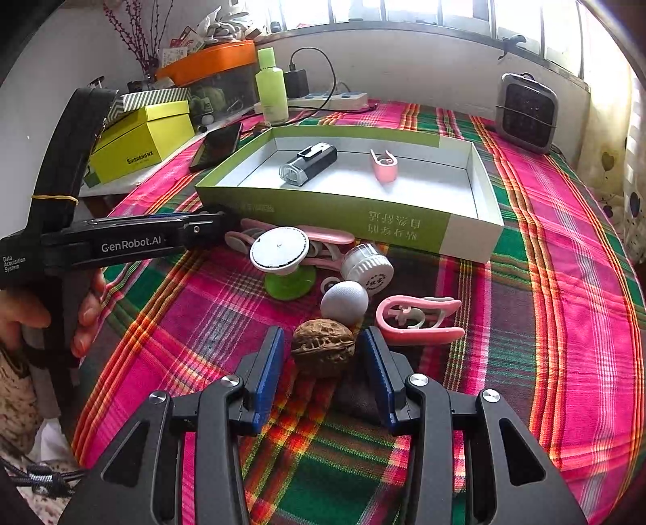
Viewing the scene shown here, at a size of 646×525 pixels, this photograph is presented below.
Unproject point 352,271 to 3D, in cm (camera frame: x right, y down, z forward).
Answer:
(1.7, 0.0, 13.1)

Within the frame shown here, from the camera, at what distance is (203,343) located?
137 millimetres

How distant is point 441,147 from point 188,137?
529 mm

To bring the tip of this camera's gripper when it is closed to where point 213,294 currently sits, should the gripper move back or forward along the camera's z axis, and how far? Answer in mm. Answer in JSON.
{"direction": "forward", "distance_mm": 31}

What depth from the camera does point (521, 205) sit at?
0.606 feet

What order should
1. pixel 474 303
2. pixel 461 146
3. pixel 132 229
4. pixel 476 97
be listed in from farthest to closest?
pixel 476 97 → pixel 461 146 → pixel 474 303 → pixel 132 229

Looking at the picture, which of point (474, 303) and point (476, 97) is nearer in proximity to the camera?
point (474, 303)

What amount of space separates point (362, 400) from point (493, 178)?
0.266m

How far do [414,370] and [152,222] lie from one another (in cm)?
15.2

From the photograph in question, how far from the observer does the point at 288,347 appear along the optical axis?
129mm

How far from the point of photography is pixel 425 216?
139mm

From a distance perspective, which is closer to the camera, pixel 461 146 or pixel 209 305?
pixel 209 305

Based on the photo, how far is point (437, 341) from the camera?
0.109m

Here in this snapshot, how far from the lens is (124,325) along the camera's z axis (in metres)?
0.150

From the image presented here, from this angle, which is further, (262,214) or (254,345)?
(262,214)

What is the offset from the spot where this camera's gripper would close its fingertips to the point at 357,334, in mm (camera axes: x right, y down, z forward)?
(19, -2, 1)

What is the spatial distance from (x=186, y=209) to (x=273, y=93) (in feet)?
0.913

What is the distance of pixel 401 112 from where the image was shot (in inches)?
15.45

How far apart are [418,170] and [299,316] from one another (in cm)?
19.3

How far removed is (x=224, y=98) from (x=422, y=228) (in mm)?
639

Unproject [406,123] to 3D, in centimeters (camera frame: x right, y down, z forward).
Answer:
(14.2, -24.3, 34.1)

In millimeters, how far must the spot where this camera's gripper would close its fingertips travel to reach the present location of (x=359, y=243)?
76

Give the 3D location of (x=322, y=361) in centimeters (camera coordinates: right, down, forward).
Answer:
(0.1, 4.1, 10.7)

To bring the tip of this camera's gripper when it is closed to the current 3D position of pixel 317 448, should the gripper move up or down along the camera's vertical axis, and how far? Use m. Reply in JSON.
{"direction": "down", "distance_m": 0.045}

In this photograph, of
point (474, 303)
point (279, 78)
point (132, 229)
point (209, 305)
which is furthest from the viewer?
point (279, 78)

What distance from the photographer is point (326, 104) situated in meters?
0.419

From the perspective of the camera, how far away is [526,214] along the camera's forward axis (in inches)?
6.82
